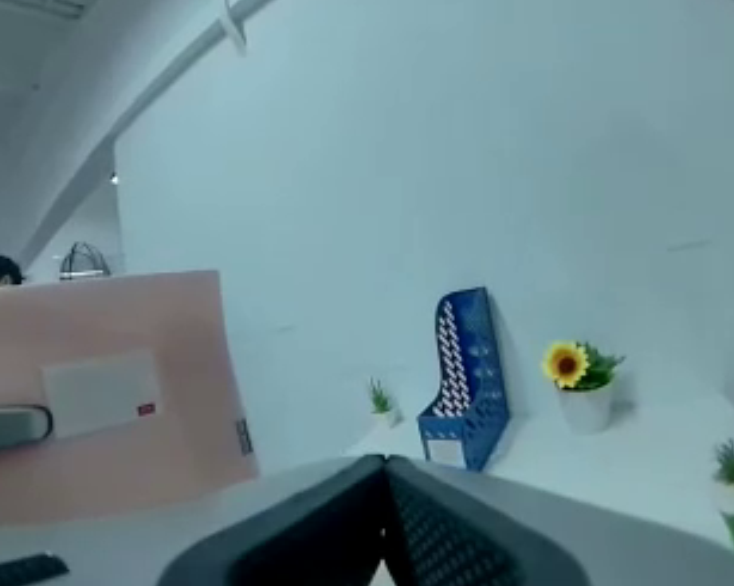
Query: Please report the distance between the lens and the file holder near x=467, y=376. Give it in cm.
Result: Approximately 68.0 cm.
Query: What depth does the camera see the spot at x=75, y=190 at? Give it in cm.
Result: 190.8 cm.
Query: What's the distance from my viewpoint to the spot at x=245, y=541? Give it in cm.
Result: Estimated at 6.4 cm.
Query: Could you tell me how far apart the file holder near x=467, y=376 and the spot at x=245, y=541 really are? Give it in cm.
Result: I'd say 66.4 cm.
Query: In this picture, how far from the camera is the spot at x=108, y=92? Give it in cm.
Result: Approximately 146.1 cm.
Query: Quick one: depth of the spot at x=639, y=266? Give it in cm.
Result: That's 57.8 cm.
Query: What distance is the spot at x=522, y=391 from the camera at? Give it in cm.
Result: Its depth is about 71.5 cm.
